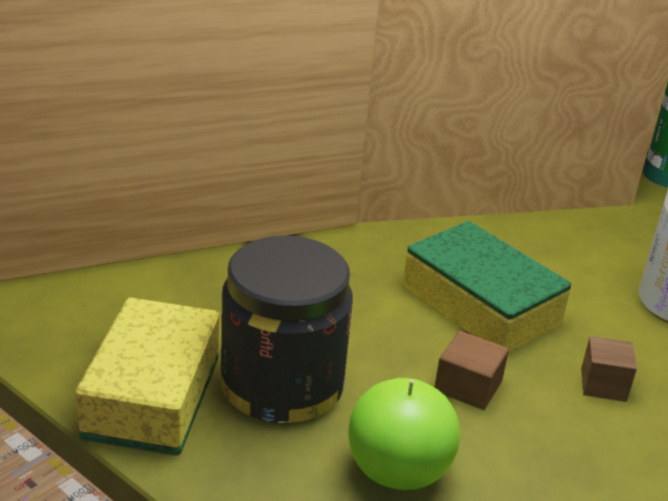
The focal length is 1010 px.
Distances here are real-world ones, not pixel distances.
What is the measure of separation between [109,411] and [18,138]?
212 millimetres

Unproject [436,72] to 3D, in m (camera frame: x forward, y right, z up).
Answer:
(0.792, 0.080, 0.139)

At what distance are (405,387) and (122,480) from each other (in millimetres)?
176

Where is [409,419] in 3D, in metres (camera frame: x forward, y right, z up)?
(0.569, 0.043, -0.095)

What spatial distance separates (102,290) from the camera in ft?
2.447

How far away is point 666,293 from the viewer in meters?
0.751

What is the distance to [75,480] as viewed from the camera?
1815 mm

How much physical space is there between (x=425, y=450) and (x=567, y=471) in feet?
0.366

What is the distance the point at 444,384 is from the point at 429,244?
0.425 ft

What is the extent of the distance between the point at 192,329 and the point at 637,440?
0.967 feet

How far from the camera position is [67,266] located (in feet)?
2.487

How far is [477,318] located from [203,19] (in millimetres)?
285

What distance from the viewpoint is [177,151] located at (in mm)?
743

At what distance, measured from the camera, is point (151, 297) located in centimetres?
74.3

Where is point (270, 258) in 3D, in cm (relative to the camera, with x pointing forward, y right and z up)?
(62.4, -3.9, -0.5)

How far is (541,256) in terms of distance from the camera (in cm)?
83.0

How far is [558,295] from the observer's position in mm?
728

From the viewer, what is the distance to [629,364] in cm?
67.2
